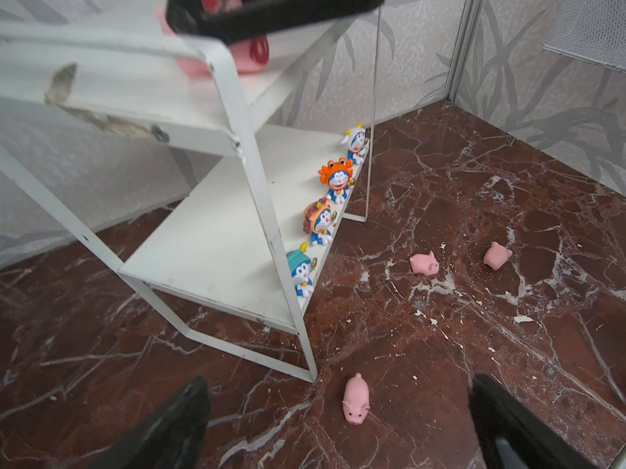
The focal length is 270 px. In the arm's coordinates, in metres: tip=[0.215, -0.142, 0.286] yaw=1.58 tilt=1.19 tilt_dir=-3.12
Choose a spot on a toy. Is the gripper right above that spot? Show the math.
Toy: pixel (356, 406)
Where the gripper would land: (342, 460)
Gap right in the picture ≈ 0.017 m
Gap up in the picture ≈ 0.046 m
Picture right, in the arm's axes = (cos(yaw), sin(yaw)) = (cos(1.58), sin(1.58)) = (-0.009, 1.000)
Picture up, in the arm's axes = (-sin(yaw), cos(yaw)) = (-1.000, -0.009)
Move = gap right × picture right + gap up × picture up = 0.017 × (-0.009, 1.000) + 0.046 × (-1.000, -0.009) = (-0.046, 0.017) m
Goal = tip + move = (0.215, -0.142) + (-0.046, 0.017) = (0.169, -0.125) m
Length of the move = √((-0.046)² + 0.017²) = 0.049 m
Lined up (within 0.02 m)? 0.049 ≥ 0.02, so no
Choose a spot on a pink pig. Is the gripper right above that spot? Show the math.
Pink pig: pixel (425, 265)
Where the gripper would land: (342, 460)
Gap right in the picture ≈ 0.140 m
Gap up in the picture ≈ 0.233 m
Picture right, in the arm's axes = (cos(yaw), sin(yaw)) = (cos(1.58), sin(1.58)) = (-0.009, 1.000)
Picture up, in the arm's axes = (-sin(yaw), cos(yaw)) = (-1.000, -0.009)
Move = gap right × picture right + gap up × picture up = 0.140 × (-0.009, 1.000) + 0.233 × (-1.000, -0.009) = (-0.234, 0.138) m
Goal = tip + move = (0.215, -0.142) + (-0.234, 0.138) = (-0.019, -0.004) m
Length of the move = √((-0.234)² + 0.138²) = 0.272 m
Lined up (within 0.02 m)? 0.272 ≥ 0.02, so no
